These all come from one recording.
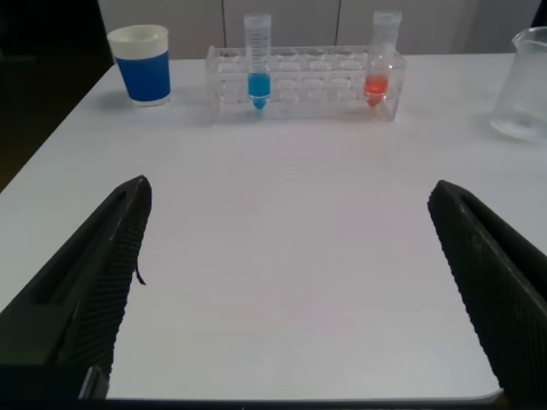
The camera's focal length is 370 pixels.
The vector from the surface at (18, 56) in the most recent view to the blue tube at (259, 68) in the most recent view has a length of 3373 millimeters.
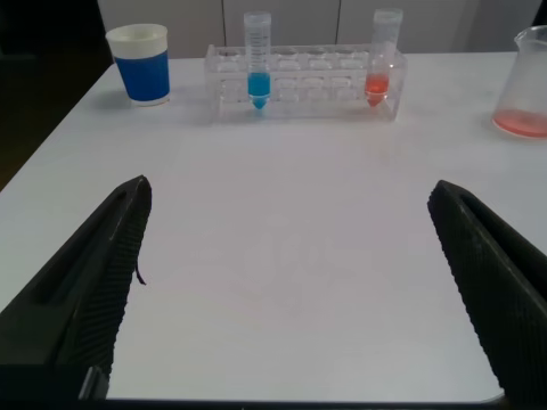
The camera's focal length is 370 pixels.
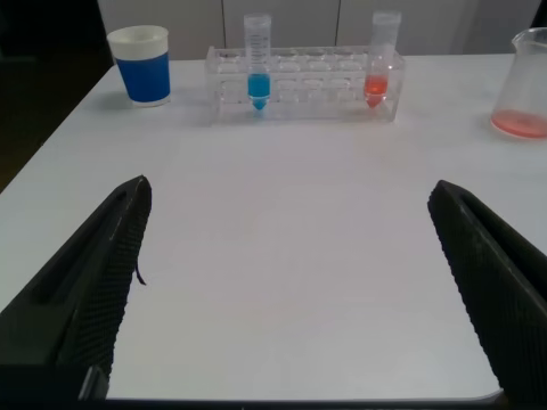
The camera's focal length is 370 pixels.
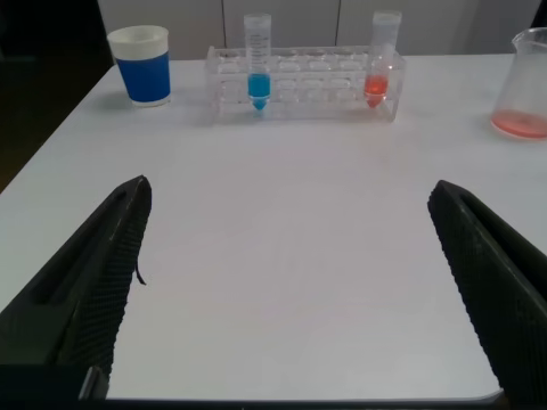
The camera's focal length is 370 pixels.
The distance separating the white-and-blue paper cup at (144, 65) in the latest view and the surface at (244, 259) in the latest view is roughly 315 millimeters.
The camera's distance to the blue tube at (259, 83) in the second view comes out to 442 millimeters.
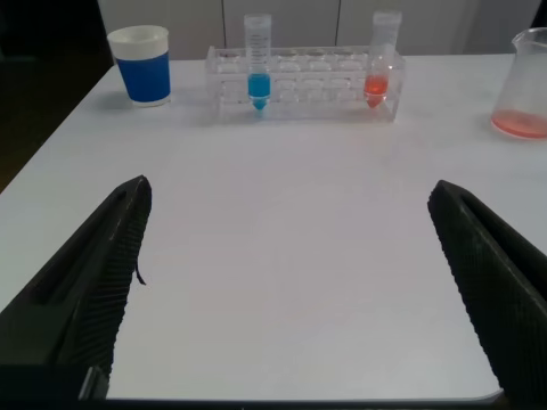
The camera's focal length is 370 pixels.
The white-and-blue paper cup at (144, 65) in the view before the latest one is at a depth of 466 millimeters.
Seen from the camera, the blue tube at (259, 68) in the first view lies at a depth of 441 millimeters.
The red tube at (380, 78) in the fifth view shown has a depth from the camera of 451 millimeters.
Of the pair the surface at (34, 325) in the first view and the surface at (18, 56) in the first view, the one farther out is the surface at (18, 56) in the first view.
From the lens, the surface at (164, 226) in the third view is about 326 millimeters away.
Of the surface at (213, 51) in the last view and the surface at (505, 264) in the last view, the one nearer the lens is the surface at (505, 264) in the last view.
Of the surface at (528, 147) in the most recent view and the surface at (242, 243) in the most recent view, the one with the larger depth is the surface at (528, 147) in the most recent view.
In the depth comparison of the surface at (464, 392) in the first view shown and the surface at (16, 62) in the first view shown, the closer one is the surface at (464, 392) in the first view shown.
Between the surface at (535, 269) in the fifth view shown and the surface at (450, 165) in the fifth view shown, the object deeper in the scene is the surface at (450, 165) in the fifth view shown.
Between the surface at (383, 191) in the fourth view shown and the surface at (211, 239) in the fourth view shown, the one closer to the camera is the surface at (211, 239) in the fourth view shown.
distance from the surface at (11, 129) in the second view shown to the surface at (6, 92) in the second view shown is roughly 558 millimeters
